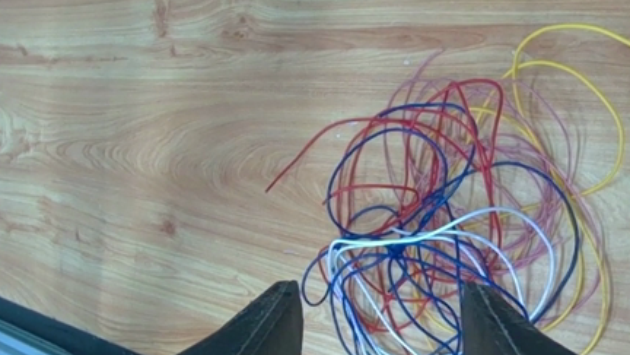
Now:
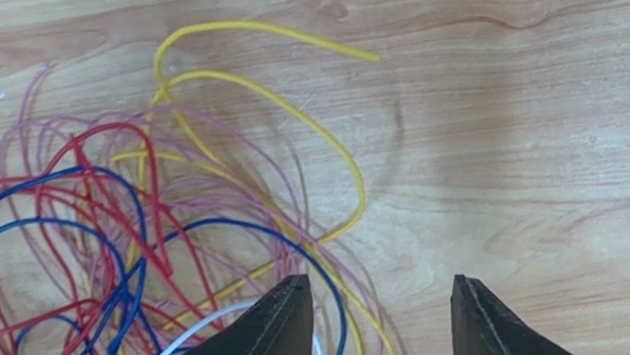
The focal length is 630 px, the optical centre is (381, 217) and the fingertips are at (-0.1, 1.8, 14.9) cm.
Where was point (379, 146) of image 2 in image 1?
out of view
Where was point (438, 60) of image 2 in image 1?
out of view
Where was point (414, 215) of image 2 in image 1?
out of view
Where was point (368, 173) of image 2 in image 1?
[625, 155]
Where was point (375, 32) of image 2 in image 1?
out of view
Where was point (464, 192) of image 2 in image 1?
out of view
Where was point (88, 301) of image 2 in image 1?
[409, 201]
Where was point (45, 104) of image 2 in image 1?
[431, 72]
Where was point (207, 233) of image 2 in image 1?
[502, 174]
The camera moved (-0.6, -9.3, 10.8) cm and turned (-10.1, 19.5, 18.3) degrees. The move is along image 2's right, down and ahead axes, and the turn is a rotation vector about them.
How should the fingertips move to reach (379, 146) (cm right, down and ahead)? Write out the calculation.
Match in image 1: out of view, so can't triangulate
Estimated depth ≈ 21.5 cm
Right of the camera = (x - centre x) × depth / focal length = (379 - 381) × 21.5 / 630 = -0.1 cm
Down from the camera = (y - centre y) × depth / focal length = (146 - 217) × 21.5 / 630 = -2.4 cm
Offset = (right, down, depth) - fingertips = (-0.1, -2.4, 21.5) - (-0.1, 1.8, 14.9) = (0.0, -4.2, 6.6) cm
Would the fingertips close on that exact spot? no
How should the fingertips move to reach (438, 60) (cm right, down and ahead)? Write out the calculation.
Match in image 1: out of view, so can't triangulate
Estimated depth ≈ 20.3 cm
Right of the camera = (x - centre x) × depth / focal length = (438 - 381) × 20.3 / 630 = 1.8 cm
Down from the camera = (y - centre y) × depth / focal length = (60 - 217) × 20.3 / 630 = -5.1 cm
Offset = (right, down, depth) - fingertips = (1.8, -5.1, 20.3) - (-0.1, 1.8, 14.9) = (1.9, -6.9, 5.4) cm
Would the fingertips close on that exact spot? no
